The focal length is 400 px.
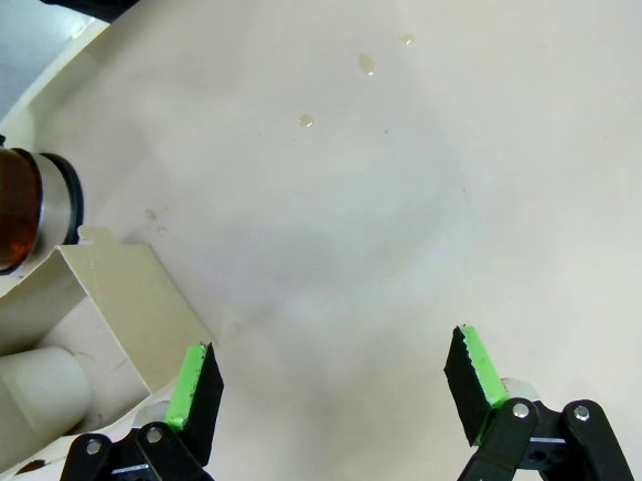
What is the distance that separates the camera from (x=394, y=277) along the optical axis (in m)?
0.250

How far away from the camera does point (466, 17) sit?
0.284 metres

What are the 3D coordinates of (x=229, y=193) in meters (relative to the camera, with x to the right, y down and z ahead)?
(-0.060, -0.031, 0.258)

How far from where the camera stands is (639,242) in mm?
256

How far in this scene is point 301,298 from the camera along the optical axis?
0.247 meters

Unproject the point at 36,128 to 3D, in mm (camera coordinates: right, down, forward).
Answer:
(-237, -97, 268)

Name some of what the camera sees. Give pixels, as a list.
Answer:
- jug (6, 204)
- carrier (111, 297)

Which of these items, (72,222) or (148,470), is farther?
(72,222)

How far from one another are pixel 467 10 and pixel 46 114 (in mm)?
366

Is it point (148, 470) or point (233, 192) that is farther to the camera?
point (233, 192)

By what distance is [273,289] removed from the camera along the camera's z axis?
24.8cm

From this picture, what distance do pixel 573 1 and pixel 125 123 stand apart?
0.430 metres

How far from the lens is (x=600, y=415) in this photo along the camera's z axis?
3.22 inches

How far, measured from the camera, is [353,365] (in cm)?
24.1

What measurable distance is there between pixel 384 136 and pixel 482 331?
0.146 metres

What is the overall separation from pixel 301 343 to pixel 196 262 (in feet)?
0.280

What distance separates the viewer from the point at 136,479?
3.25 inches

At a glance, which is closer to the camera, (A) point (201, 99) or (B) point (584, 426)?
(B) point (584, 426)
